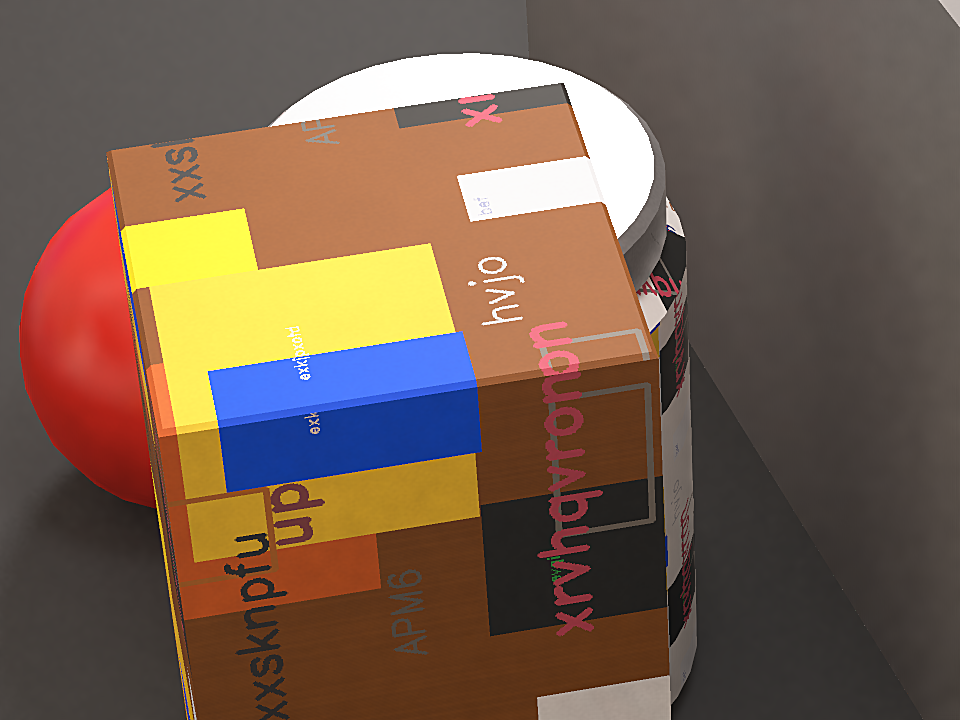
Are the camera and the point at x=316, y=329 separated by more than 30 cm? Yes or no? Yes.
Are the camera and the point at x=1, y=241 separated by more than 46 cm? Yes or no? Yes.
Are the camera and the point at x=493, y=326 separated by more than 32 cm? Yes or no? Yes.
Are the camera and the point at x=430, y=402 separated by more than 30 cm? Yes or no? Yes.
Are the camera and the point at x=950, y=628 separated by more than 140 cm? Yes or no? No.
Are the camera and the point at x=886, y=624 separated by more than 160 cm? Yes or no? No.
